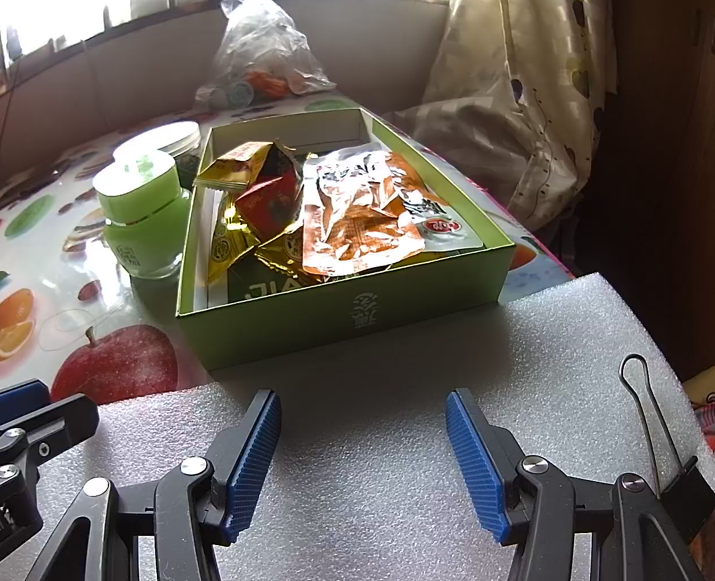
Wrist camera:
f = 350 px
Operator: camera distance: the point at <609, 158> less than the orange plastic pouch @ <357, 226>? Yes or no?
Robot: No
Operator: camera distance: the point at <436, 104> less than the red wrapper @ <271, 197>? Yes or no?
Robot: No
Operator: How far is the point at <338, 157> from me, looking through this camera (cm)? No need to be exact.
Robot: 22cm
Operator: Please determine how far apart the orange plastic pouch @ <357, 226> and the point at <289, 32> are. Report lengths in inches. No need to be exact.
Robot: 18in
